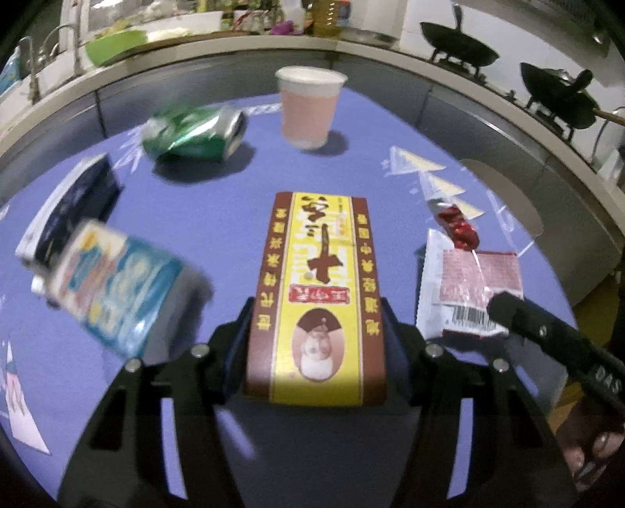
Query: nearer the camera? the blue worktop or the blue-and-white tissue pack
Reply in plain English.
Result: The blue-and-white tissue pack is nearer the lens.
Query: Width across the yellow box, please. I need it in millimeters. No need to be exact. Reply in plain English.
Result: About 57 millimetres.
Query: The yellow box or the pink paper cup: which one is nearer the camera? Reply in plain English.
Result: That's the yellow box.
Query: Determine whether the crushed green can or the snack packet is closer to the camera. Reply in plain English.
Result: The snack packet is closest.
